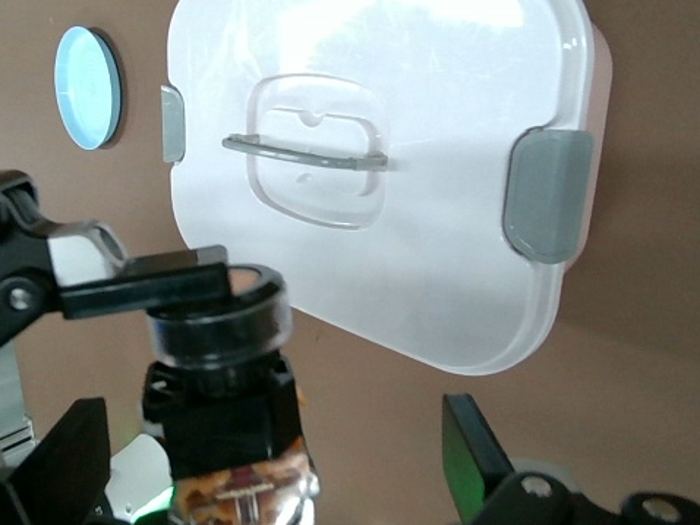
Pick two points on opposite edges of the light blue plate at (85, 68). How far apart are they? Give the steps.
True span ≈ 18.3 cm
Edges: (82, 27), (94, 148)
Apparent span = √((94 − 82)² + (148 − 27)²) = 122 px
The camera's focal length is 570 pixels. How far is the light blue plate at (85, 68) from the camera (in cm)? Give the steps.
Depth = focal length × true span / apparent span = 570 × 18.3 / 122 = 85.5 cm
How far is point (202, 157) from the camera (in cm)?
46.0
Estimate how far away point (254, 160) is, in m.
0.426
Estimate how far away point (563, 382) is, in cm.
44.5
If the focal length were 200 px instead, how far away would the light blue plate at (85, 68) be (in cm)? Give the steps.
Depth = focal length × true span / apparent span = 200 × 18.3 / 122 = 30.0 cm
